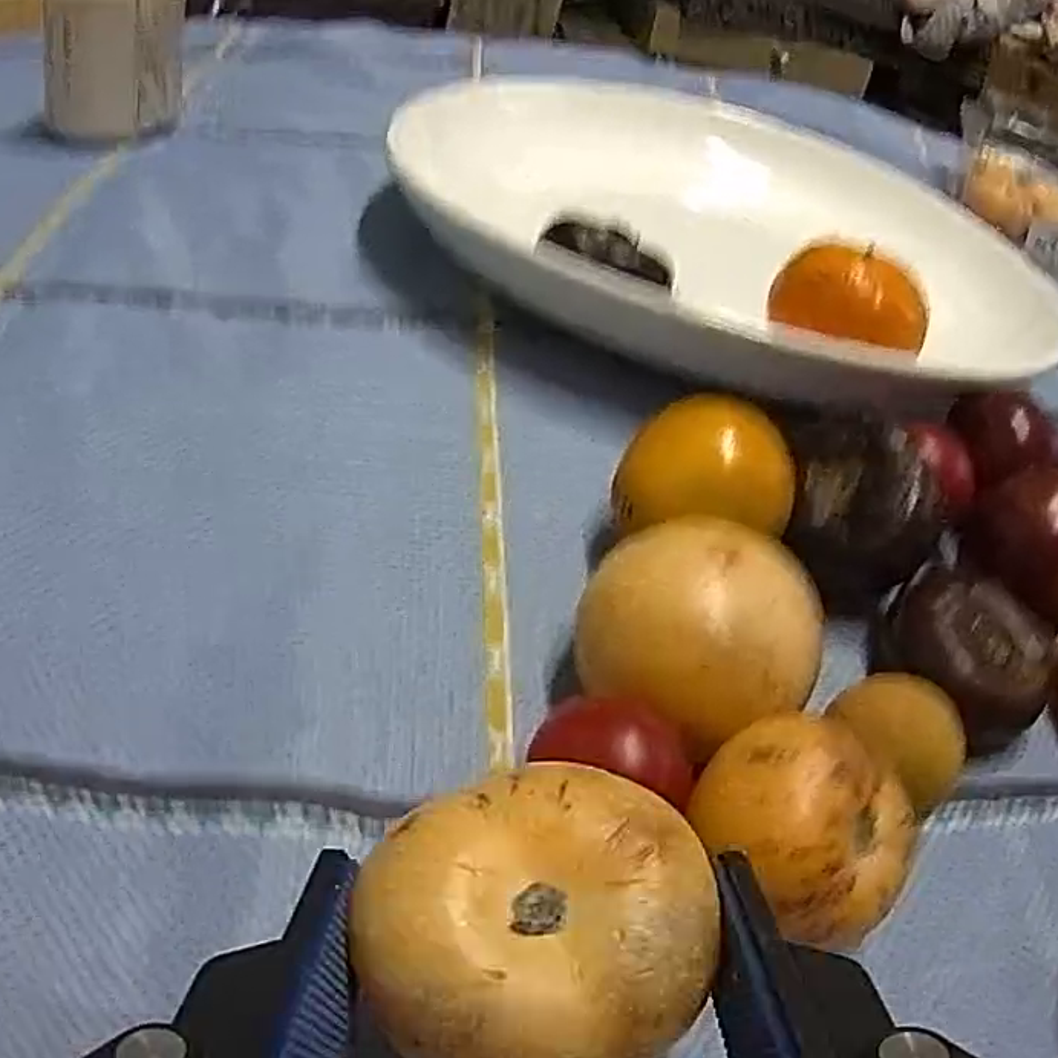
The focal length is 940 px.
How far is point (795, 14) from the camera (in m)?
1.134
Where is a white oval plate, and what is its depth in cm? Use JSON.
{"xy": [723, 190], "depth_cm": 38.6}
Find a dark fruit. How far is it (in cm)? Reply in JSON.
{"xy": [960, 633], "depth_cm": 18.6}
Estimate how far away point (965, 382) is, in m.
0.232
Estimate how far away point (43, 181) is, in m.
0.310
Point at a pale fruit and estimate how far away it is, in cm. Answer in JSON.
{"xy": [535, 922], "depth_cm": 10.2}
